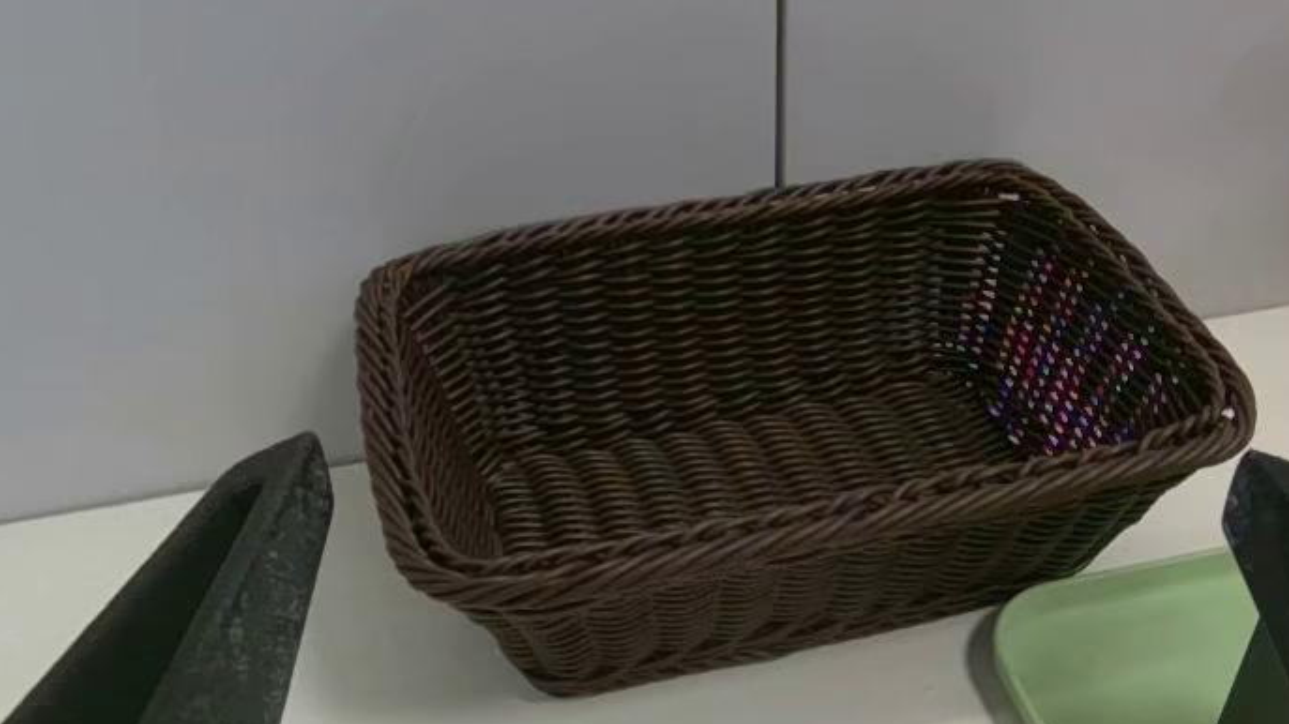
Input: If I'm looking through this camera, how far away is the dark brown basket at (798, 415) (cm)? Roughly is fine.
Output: 55 centimeters.
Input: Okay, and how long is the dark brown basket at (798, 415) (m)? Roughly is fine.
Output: I'd say 0.30 meters.
